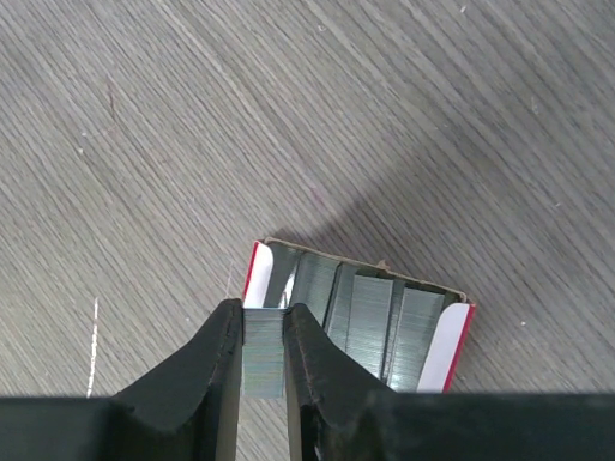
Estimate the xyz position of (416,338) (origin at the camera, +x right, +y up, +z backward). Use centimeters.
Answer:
(3.3, -3.3, -16.1)

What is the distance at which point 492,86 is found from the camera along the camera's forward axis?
0.518 ft

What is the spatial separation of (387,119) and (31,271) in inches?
6.10

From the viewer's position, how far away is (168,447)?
4.3cm

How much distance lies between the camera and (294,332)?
0.12 m

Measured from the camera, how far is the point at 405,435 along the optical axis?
0.107ft

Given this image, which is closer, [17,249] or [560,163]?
[560,163]

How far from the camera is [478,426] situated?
33 mm

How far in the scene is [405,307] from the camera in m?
0.16

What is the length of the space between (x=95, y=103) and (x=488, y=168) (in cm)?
14.0

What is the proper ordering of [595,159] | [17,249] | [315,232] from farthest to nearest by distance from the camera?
[17,249] > [315,232] > [595,159]

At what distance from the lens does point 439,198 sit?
0.17 meters

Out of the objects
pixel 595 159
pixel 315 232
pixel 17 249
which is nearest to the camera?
pixel 595 159

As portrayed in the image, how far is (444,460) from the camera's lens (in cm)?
3.2

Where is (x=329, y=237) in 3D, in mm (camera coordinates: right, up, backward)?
(7, -3, -175)

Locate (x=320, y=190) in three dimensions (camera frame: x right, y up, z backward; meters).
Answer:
(0.004, 0.013, -0.174)

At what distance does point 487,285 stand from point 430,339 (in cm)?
2.5

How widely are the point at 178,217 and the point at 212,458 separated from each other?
0.416 feet

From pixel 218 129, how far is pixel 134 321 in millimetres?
82

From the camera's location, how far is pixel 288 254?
0.17 meters

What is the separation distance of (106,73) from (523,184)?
148mm

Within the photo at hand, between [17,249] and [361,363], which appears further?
[17,249]

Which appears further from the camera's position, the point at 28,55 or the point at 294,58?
the point at 28,55
